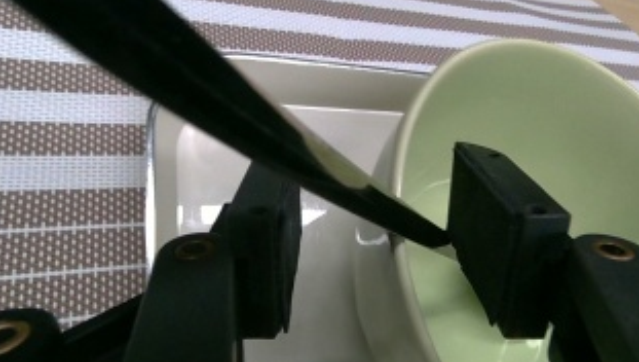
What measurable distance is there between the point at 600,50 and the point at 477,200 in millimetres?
232

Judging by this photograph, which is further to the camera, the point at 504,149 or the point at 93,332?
the point at 504,149

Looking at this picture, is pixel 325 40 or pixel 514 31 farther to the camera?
pixel 514 31

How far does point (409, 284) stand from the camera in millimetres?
80

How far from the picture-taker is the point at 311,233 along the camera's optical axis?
5.88 inches

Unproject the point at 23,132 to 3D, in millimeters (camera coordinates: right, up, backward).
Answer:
(-87, 14, -137)

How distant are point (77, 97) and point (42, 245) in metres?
0.049

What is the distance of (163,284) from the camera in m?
0.066

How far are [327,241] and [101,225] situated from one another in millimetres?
68

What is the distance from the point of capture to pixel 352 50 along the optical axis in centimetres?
19.4

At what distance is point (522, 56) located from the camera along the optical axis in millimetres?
124

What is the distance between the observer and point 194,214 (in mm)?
140

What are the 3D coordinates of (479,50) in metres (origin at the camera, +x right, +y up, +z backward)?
(0.042, 0.034, -0.113)

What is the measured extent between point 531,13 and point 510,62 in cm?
16.1

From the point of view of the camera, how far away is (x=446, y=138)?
0.145m

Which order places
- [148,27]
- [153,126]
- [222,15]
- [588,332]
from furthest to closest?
[222,15] → [153,126] → [588,332] → [148,27]

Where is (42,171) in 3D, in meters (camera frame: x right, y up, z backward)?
(-0.080, 0.003, -0.134)

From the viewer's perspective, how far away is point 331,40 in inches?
7.56

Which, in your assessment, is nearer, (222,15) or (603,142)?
(603,142)

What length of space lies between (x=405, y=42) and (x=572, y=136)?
91mm

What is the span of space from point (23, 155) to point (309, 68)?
9.2cm

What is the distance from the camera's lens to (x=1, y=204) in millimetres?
127

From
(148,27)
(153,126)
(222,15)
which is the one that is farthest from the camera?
(222,15)
